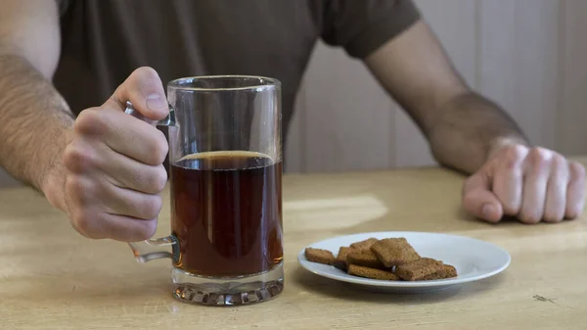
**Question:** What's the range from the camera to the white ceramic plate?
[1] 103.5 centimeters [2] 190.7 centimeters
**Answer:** [1]

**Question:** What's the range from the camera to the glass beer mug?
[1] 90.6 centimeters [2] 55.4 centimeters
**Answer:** [1]

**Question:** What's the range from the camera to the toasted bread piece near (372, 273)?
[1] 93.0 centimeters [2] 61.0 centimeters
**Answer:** [1]

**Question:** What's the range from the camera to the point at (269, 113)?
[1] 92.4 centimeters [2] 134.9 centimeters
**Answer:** [1]

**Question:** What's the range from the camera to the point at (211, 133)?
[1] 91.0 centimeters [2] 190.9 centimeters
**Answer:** [1]

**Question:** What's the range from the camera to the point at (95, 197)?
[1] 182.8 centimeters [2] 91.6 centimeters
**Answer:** [2]

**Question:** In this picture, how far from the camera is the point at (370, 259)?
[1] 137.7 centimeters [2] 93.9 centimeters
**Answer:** [2]

